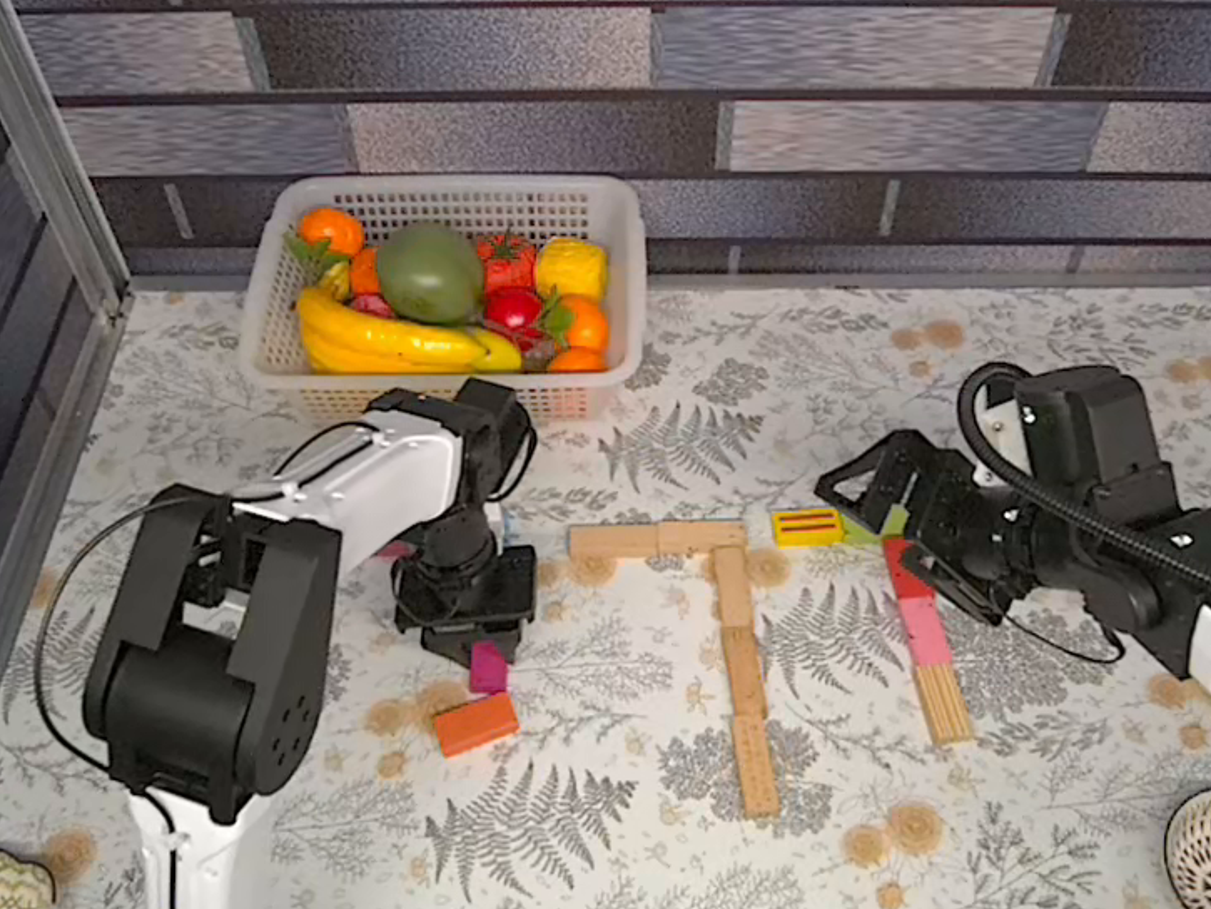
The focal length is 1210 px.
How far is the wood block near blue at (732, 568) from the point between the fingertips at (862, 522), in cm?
20.6
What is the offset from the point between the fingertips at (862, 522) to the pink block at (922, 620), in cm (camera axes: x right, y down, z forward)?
7.8, 9.6, 15.1
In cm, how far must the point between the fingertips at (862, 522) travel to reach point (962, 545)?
11.1
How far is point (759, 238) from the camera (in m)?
1.239
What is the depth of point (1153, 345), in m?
1.190
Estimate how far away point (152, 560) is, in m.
0.562
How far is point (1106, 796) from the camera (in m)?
0.901
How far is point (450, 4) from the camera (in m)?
1.045
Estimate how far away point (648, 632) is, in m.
0.984
